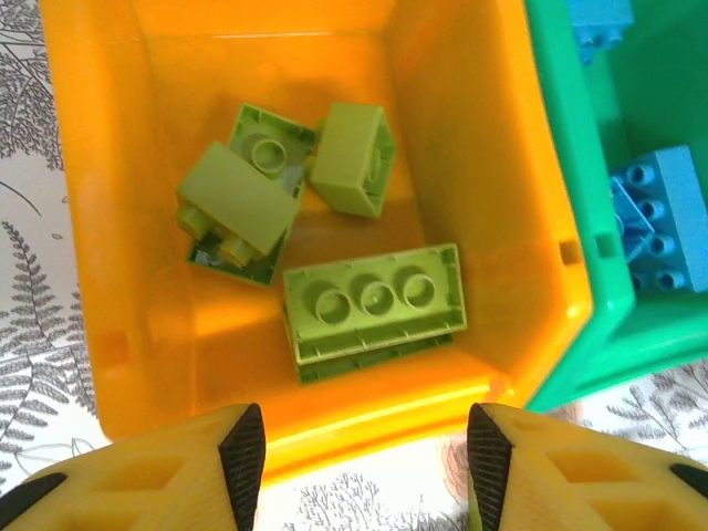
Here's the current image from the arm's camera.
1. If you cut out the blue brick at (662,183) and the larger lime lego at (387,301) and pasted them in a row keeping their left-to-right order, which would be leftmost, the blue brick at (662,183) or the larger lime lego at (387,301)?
the larger lime lego
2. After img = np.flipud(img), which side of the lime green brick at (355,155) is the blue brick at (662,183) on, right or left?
right
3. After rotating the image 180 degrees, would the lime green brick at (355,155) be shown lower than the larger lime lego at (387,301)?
yes
